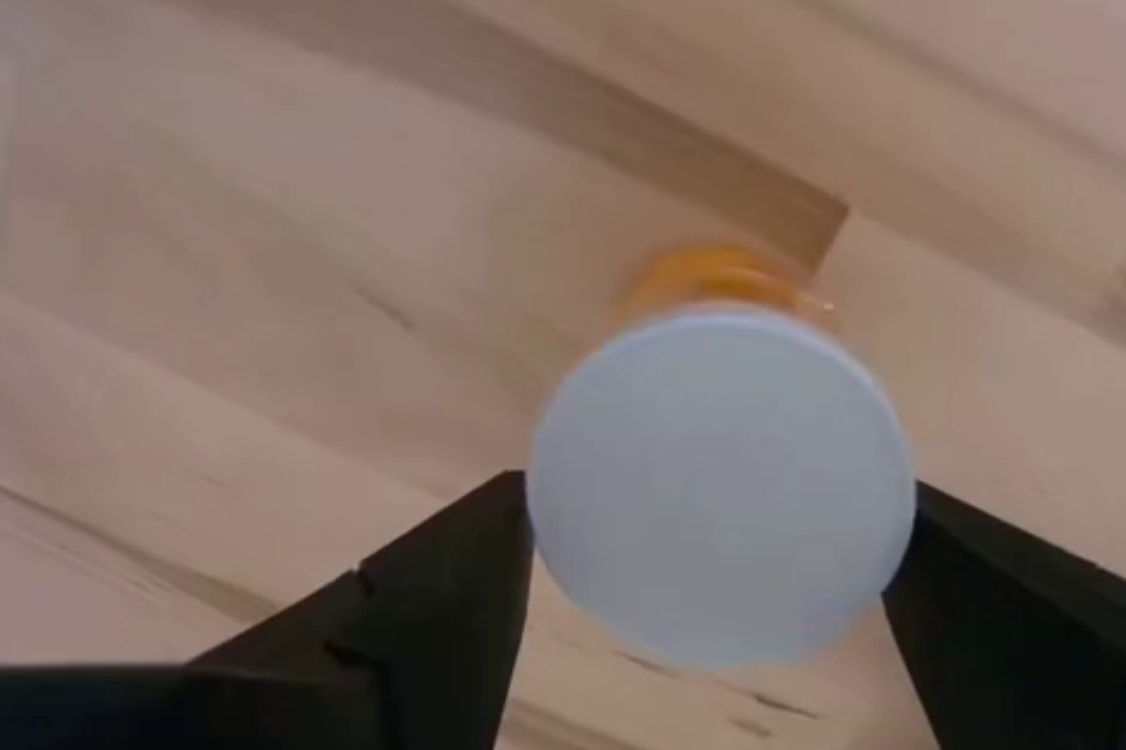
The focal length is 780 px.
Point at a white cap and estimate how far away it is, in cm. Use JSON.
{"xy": [719, 485], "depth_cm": 8.9}
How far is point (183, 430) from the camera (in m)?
0.170
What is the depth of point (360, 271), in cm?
15.5
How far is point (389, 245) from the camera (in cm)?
15.3
